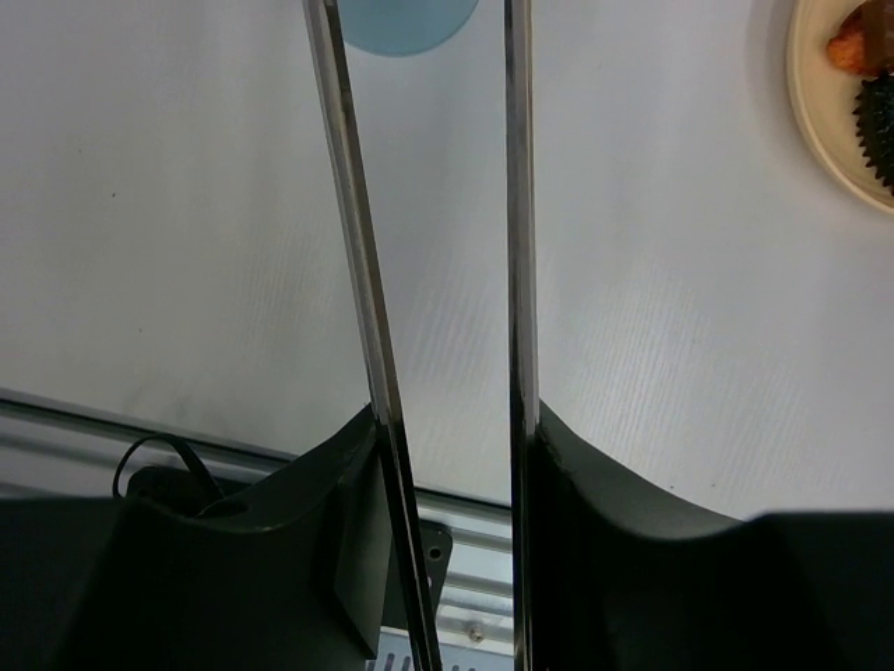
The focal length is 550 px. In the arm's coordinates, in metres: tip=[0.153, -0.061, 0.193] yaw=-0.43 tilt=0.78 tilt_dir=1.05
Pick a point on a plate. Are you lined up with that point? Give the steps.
Plate: pixel (824, 91)
Where the gripper would land if lowered vertically: (435, 338)
Offset right in the image: about 0.232 m
Offset up in the image: about 0.146 m
Image right, in the arm's axes = (cos(yaw), sin(yaw)) = (cos(-0.43), sin(-0.43)) = (0.909, -0.417)
Image up, in the arm's axes = (-sin(yaw), cos(yaw)) = (0.417, 0.909)
Move = offset right * image right + offset up * image up = 0.232 * (0.909, -0.417) + 0.146 * (0.417, 0.909) = (0.272, 0.036) m
Target = tip + move = (0.153, -0.061) + (0.272, 0.036) = (0.425, -0.025) m
Distance to move = sqrt(0.272^2 + 0.036^2) = 0.274 m
Lined up (within 0.02 m)? 0.274 >= 0.02, so no
